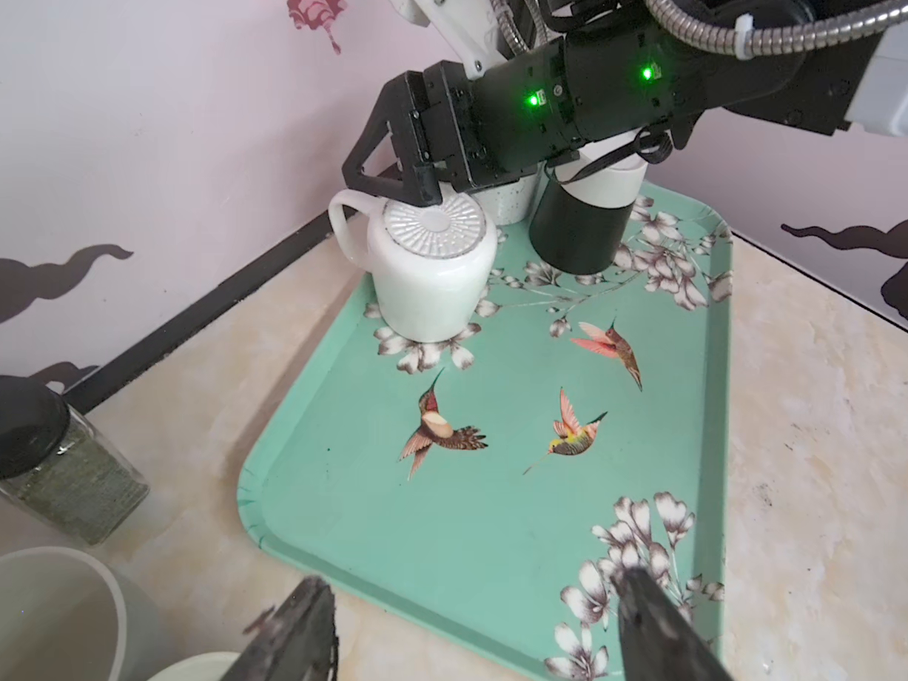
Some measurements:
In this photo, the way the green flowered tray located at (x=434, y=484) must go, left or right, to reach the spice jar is left.
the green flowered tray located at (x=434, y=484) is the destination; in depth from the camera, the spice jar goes farther
